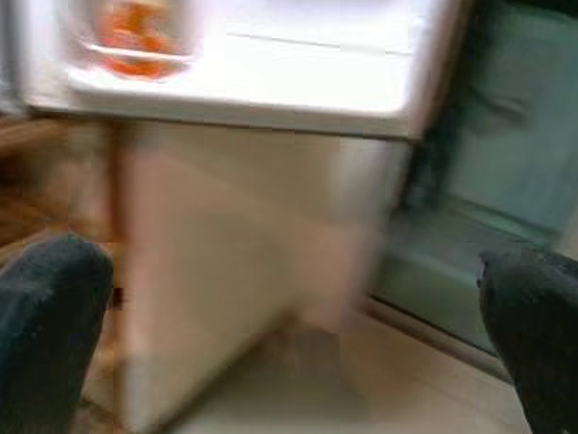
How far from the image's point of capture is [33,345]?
0.07 m

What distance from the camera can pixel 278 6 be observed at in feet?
1.75

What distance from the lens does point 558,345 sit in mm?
82

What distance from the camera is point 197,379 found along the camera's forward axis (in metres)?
0.95

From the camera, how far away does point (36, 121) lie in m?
0.55

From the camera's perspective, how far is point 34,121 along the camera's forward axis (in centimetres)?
54.4

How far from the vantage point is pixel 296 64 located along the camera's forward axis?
1.787 ft

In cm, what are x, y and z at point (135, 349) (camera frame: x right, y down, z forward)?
(-21.6, 18.5, 79.4)

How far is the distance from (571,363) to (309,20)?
1.642 ft

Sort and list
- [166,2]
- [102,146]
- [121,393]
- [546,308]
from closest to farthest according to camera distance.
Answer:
[546,308]
[166,2]
[102,146]
[121,393]

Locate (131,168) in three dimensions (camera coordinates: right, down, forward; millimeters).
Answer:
(-187, -57, 666)

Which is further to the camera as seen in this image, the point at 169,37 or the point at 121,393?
the point at 121,393

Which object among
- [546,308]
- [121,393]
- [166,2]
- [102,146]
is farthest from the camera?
[121,393]

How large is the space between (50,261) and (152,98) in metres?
0.45

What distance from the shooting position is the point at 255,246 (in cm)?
92.6

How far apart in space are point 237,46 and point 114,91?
0.408 feet

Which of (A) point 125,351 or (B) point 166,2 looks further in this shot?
(A) point 125,351

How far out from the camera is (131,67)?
1.638 feet

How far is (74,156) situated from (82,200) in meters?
0.07

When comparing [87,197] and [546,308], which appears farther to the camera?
[87,197]

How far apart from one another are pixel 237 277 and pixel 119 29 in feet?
1.66

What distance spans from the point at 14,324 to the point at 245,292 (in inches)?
35.41

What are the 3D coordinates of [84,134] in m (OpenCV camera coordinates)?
(-0.221, -0.089, 0.605)
